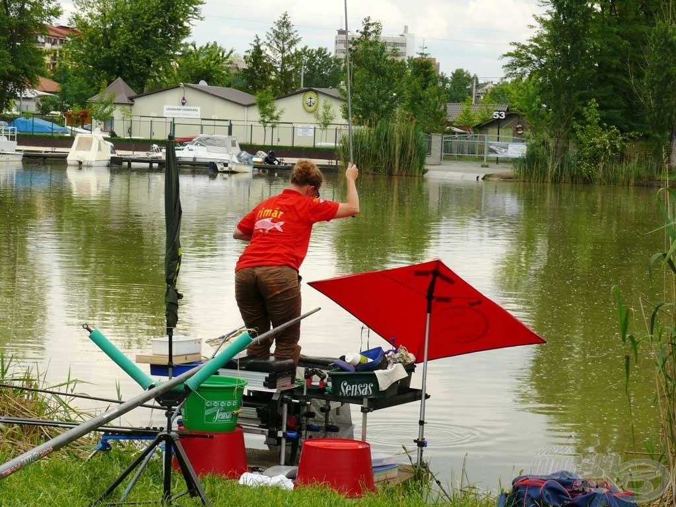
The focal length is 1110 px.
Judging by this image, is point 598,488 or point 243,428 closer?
point 598,488

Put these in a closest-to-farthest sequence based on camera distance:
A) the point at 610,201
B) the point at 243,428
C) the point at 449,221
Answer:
the point at 243,428
the point at 449,221
the point at 610,201

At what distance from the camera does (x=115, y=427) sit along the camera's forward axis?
5652mm

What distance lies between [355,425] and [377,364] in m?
1.27

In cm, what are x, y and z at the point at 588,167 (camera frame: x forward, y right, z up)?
(4616, 1038, 357)

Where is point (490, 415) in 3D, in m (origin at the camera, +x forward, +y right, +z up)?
(8.77, 1.20, -1.28)

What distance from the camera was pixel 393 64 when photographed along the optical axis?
57.0 metres

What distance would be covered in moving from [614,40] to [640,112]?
11.8ft

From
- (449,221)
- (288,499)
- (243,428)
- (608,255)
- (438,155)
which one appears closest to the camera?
(288,499)

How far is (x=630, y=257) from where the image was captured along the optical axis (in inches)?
749

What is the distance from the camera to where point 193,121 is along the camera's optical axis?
7488 cm

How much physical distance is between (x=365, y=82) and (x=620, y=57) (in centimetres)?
1240

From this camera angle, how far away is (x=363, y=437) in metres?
6.76

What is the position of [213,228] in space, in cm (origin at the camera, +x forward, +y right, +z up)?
(2212, -247, 50)

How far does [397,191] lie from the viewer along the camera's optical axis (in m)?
35.8

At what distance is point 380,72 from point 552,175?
41.1ft

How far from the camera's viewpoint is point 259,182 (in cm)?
4009

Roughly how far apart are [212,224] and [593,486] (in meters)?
17.5

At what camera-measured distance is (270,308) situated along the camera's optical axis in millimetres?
7359

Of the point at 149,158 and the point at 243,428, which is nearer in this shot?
the point at 243,428

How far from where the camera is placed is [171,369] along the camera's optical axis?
22.9 feet

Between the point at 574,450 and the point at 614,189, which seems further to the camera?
the point at 614,189

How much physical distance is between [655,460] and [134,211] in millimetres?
19686
